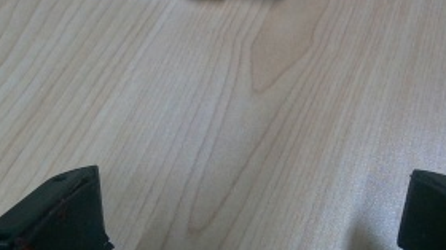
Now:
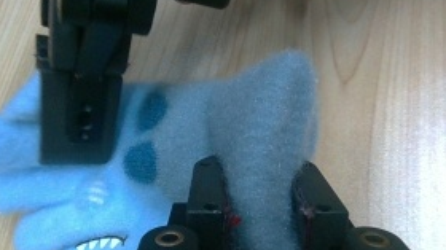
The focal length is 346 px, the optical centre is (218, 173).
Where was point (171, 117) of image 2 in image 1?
out of view
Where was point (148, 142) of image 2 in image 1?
out of view
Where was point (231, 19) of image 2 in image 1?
out of view
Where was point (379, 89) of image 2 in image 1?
out of view
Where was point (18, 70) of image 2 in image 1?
out of view
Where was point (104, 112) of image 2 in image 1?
moved
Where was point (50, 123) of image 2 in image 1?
moved
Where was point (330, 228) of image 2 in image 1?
on the gripper
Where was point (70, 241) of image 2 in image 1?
out of view
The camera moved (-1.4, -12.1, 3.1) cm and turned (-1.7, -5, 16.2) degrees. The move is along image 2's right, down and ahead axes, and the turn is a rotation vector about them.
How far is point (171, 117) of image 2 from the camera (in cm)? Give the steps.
Same point in image 1: out of view, so can't triangulate
Depth by eye: about 11.1 cm
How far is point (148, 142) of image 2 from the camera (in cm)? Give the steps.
Same point in image 1: out of view, so can't triangulate
Depth by eye: about 11.0 cm
